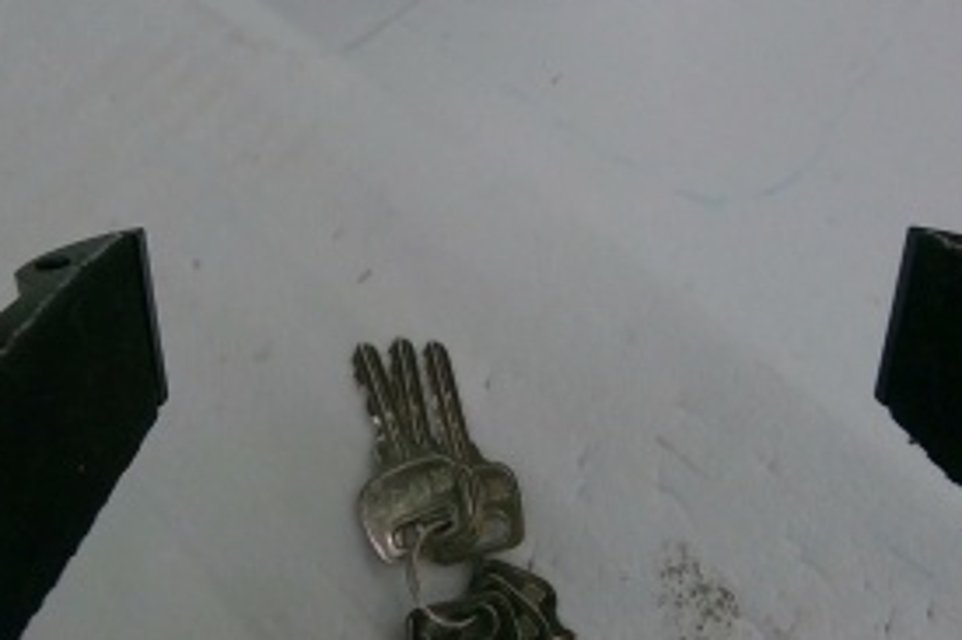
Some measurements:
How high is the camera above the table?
182 mm.
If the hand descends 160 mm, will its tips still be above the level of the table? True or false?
False.
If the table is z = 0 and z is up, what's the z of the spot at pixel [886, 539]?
0 mm.
